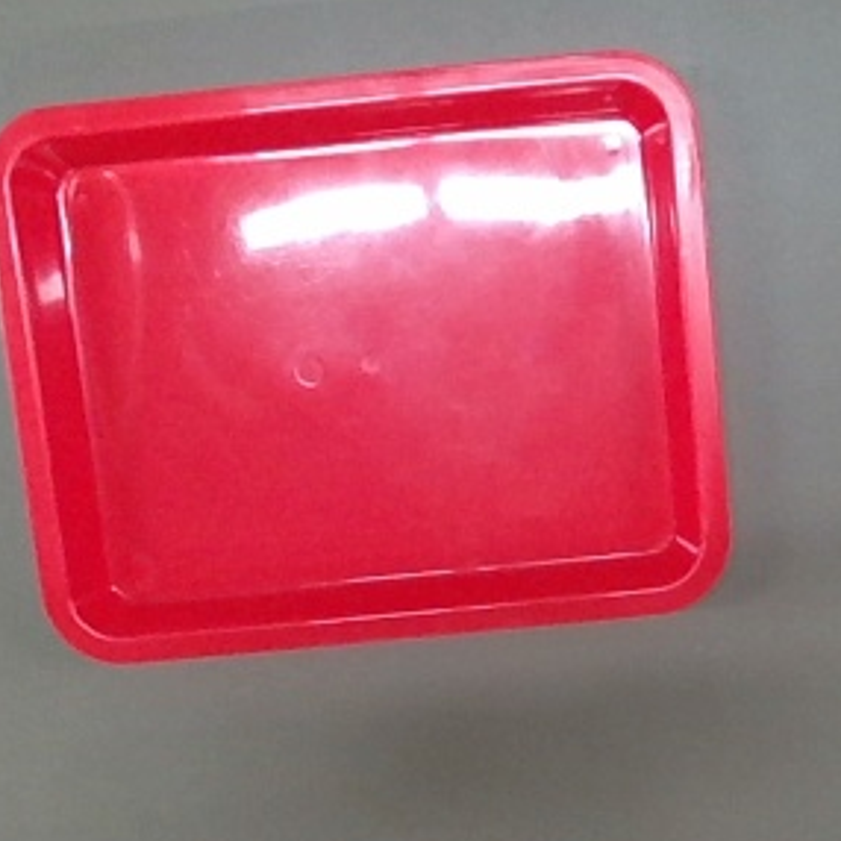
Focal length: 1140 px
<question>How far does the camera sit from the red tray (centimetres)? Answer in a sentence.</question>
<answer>It's about 56.0 cm away.</answer>
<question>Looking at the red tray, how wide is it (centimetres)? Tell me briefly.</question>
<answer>32.9 cm or so.</answer>
